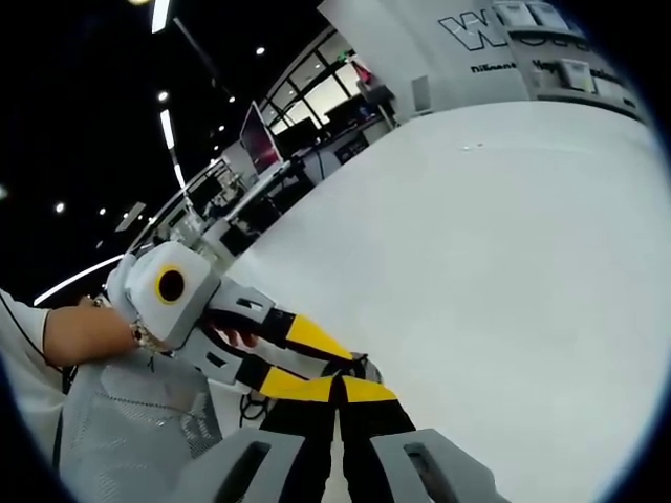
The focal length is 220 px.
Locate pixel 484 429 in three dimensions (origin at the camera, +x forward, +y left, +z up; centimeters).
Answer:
(7.8, -8.2, -8.9)

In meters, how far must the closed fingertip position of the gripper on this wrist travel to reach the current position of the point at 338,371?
0.019

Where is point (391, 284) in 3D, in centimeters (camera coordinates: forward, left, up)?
(20.4, -5.0, -1.5)

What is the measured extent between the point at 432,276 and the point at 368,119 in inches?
93.67

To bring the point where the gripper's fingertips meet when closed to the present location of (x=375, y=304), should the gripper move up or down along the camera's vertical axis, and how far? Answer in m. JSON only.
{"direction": "up", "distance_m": 0.029}

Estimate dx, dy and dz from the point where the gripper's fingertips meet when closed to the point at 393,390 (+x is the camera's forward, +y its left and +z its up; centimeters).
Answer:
(0.5, -3.4, -2.0)

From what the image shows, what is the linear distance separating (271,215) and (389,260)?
3.314 metres

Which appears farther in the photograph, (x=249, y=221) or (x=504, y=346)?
(x=249, y=221)

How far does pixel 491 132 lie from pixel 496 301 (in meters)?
0.449

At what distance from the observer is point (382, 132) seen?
2.028 metres

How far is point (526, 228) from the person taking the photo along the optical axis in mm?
150

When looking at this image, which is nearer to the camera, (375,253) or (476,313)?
(476,313)

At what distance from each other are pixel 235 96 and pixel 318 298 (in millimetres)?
4422

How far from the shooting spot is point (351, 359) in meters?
0.138

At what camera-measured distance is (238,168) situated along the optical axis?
447.6 centimetres

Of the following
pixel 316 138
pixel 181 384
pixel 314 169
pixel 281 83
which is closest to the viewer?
pixel 181 384

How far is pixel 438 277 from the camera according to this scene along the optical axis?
0.178 m

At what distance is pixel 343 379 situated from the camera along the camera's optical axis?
9.8 centimetres

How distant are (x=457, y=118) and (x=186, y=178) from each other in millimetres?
5573

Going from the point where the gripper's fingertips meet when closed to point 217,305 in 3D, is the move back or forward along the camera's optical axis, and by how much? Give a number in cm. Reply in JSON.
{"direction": "forward", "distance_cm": 3.7}

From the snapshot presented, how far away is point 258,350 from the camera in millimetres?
237

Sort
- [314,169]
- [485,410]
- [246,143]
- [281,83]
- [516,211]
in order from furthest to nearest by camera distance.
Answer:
1. [281,83]
2. [314,169]
3. [246,143]
4. [516,211]
5. [485,410]

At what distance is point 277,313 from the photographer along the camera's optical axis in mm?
158

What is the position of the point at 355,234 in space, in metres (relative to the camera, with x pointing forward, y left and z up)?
(0.310, -0.026, 0.048)

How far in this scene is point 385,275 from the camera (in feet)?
0.713

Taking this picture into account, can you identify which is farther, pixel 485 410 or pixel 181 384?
pixel 181 384

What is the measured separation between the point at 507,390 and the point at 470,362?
0.111ft
